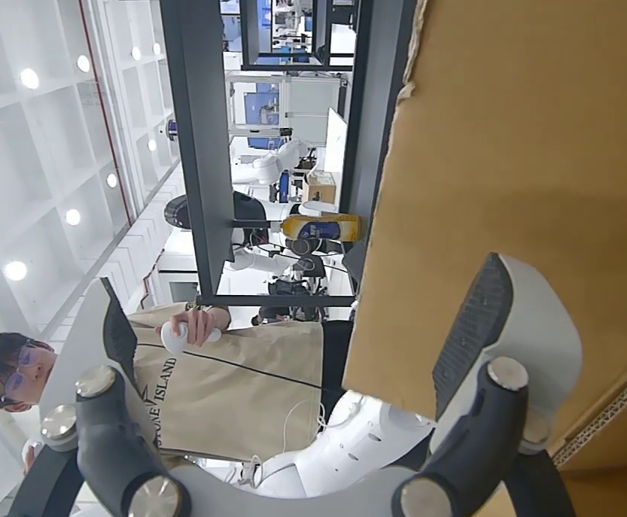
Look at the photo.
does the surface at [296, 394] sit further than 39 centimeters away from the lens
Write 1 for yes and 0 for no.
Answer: 1
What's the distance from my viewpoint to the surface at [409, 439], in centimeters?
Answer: approximately 43.6 centimeters
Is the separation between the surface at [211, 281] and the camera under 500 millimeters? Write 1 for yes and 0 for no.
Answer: 0
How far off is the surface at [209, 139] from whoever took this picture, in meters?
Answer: approximately 0.685 meters
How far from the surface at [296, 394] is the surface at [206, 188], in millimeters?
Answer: approximately 501 millimeters
